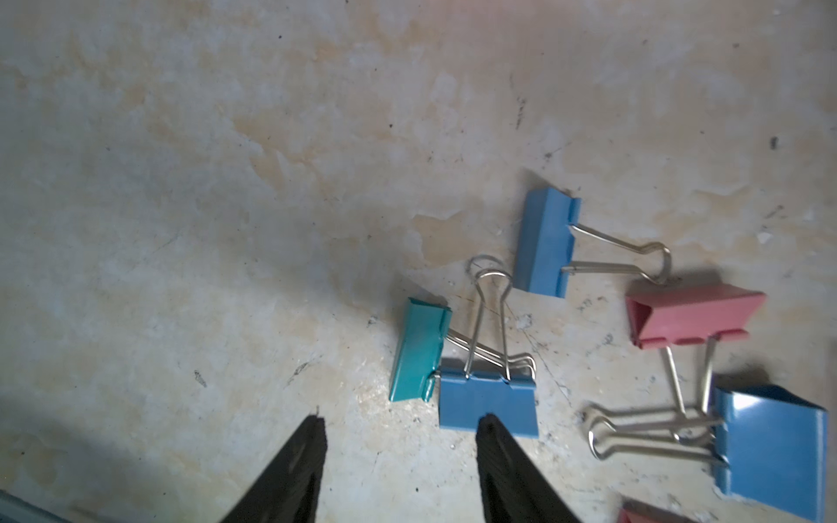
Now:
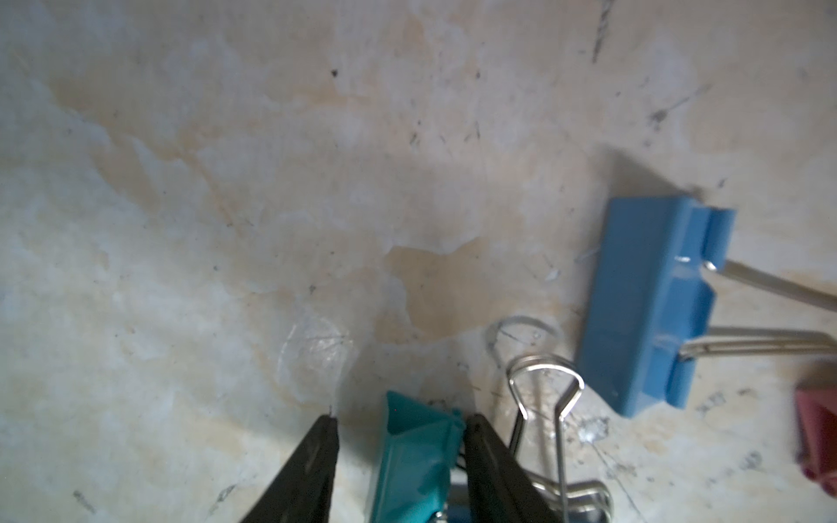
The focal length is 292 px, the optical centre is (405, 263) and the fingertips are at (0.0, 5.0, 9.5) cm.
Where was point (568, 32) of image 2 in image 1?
[504, 114]
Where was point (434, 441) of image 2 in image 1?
[434, 323]
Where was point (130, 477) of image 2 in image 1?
[236, 359]
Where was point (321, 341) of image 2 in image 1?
[371, 267]
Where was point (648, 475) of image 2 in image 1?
[555, 349]
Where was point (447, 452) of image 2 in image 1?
[441, 332]
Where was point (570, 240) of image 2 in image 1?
[508, 214]
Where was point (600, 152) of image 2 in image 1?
[521, 171]
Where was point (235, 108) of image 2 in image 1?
[336, 139]
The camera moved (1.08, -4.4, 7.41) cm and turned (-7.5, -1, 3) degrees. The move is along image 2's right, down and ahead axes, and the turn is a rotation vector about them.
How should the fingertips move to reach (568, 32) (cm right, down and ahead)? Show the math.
Same point in image 1: (504, 114)
Lens distortion: small
With the camera's turn undone = (504, 114) rotated by (7.5, 1, -3) degrees = (508, 55)
Disparity in x = 508 - 568 = -60 px
Pixels from centre = 508 - 405 = 103 px
Depth = (focal length * move right - pixels from centre * move ahead) / disparity = (292 * 1.08 - 103 * 7.41) / (-60) = (315.36 - 763.23) / (-60) = -447.87 / (-60) = 7.5 cm
Right of the camera ≈ 4.2 cm
Down from the camera ≈ -5.6 cm
Offset = (right, down, depth) - fingertips = (4.2, -5.6, 7.5) - (0.0, 5.0, 9.5) = (4.2, -10.6, -2.0) cm
Would closing now pinch that exact spot? no
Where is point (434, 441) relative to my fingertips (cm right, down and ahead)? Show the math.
Same point in image 1: (434, 323)
Lens distortion: small
With the camera's turn undone = (434, 323) rotated by (7.5, 1, -3) degrees = (441, 282)
Disparity in y = 282 - 441 = -159 px
Pixels from centre = 282 - 263 = 19 px
Depth = (focal length * move down - pixels from centre * move ahead) / disparity = (292 * (-4.4) - 19 * 7.41) / (-159) = (-1284.8 - 140.79) / (-159) = -1425.59 / (-159) = 9.0 cm
Right of the camera ≈ 0.9 cm
Down from the camera ≈ 5.1 cm
Offset = (right, down, depth) - fingertips = (0.9, 5.1, 9.0) - (0.0, 5.0, 9.5) = (0.9, 0.1, -0.5) cm
Would closing now pinch that exact spot? yes
